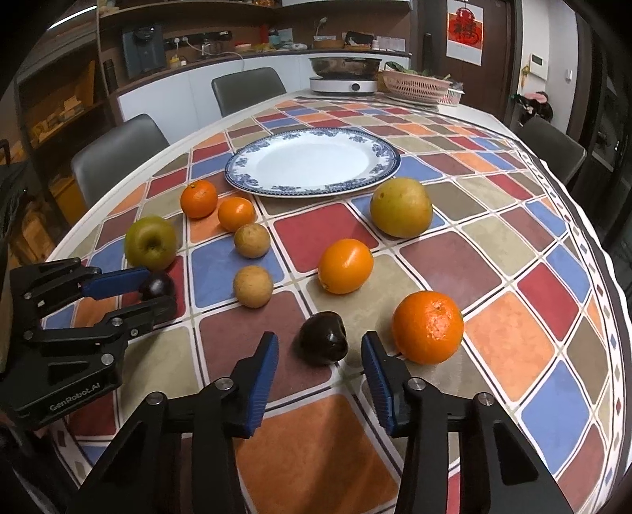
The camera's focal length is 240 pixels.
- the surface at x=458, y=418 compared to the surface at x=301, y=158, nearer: the surface at x=458, y=418
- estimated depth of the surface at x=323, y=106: 0.540 m
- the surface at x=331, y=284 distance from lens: 0.144 m
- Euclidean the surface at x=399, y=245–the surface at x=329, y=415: 0.132 m
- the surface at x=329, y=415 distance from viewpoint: 0.109 m
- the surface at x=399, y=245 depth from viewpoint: 0.183 m
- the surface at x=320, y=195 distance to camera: 0.208 m
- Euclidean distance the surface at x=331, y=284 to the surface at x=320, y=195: 0.099 m
